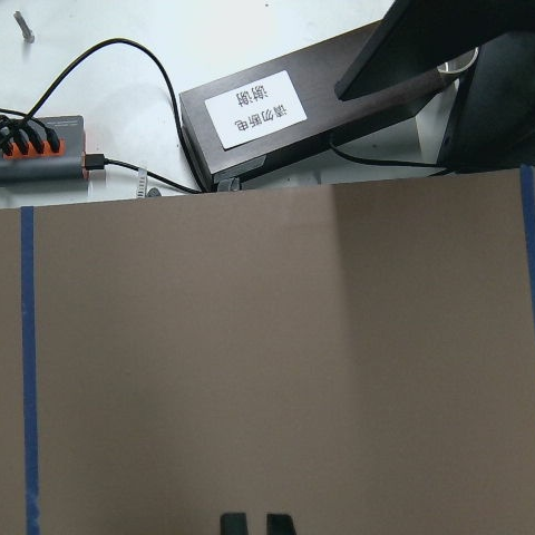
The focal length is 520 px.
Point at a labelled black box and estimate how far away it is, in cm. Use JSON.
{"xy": [300, 112], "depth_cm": 45.8}
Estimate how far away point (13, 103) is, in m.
0.529
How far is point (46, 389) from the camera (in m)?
0.397
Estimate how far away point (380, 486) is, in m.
0.388
